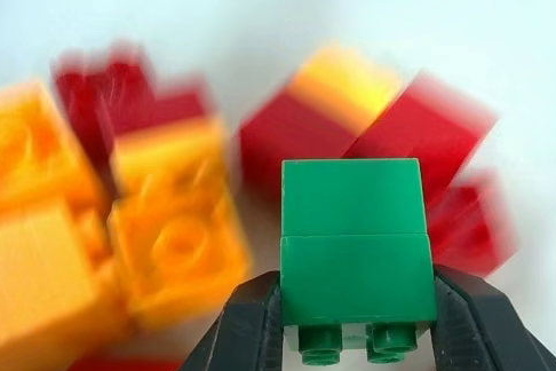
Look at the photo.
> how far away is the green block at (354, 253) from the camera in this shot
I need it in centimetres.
roughly 9.3 centimetres
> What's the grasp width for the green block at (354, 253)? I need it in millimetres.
roughly 31 millimetres
